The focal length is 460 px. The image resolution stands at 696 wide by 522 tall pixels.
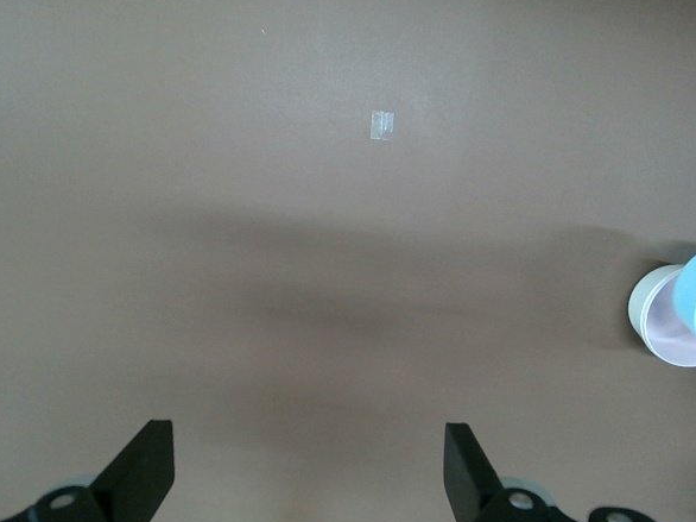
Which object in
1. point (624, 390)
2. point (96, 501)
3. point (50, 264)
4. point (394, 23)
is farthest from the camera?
point (624, 390)

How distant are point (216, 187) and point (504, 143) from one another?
33.2 cm

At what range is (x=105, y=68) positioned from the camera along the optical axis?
1.637ft

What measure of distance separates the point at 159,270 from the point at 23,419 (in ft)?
0.935

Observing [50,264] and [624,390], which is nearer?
[50,264]

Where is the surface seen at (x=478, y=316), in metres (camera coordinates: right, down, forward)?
(0.159, 0.068, 0.567)

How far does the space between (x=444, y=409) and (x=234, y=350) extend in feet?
0.916

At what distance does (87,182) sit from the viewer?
0.527 meters

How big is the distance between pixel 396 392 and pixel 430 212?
0.766ft

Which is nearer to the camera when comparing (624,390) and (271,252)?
(271,252)

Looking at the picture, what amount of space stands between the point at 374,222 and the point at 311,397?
0.238 meters

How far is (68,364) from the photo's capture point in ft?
1.898

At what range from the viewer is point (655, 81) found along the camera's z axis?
1.662ft

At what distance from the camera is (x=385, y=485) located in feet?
2.037

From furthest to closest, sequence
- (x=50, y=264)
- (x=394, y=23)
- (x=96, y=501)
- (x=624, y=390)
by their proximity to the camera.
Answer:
(x=624, y=390)
(x=50, y=264)
(x=394, y=23)
(x=96, y=501)

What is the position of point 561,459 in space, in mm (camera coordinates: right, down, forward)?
(283, 263, 613)

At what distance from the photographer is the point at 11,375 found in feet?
1.908

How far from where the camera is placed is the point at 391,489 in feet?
2.041

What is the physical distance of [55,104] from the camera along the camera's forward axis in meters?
0.507

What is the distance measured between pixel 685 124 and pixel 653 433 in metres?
0.389

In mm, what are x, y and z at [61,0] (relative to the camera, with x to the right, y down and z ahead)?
(-309, -280, 483)

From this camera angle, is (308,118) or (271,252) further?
(271,252)

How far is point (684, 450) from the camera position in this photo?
0.611 meters
